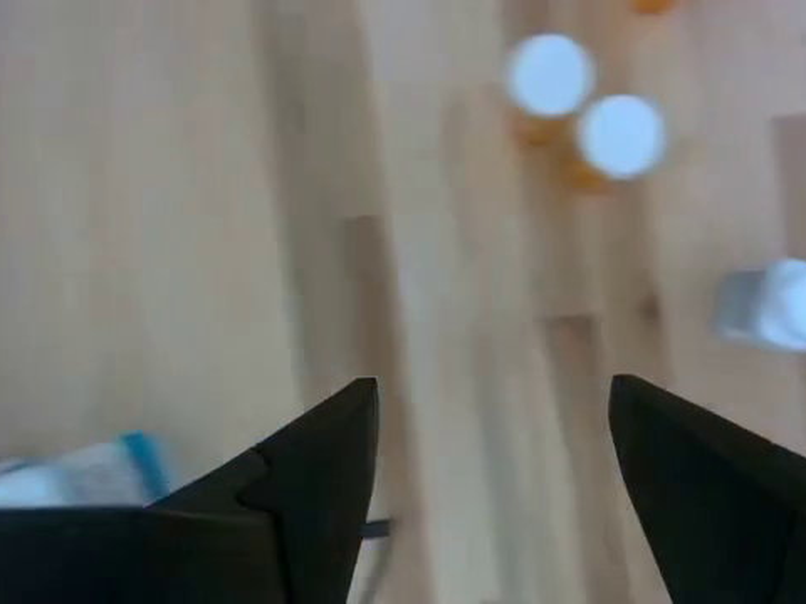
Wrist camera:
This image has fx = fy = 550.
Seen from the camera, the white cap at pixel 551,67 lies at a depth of 300 mm.
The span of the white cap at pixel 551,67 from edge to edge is 49 mm.
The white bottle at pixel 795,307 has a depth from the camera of 280 mm.
